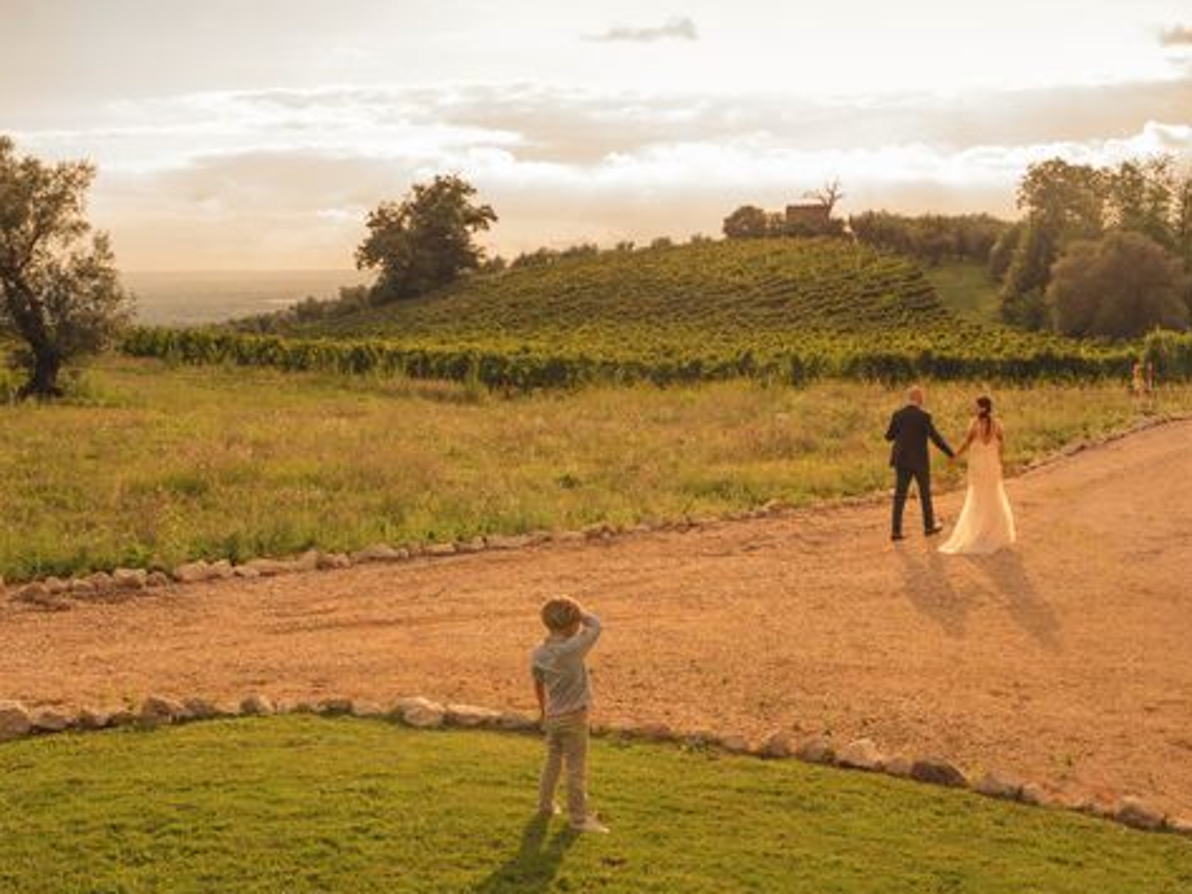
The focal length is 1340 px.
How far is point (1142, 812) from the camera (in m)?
10.062
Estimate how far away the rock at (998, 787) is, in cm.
1046.9
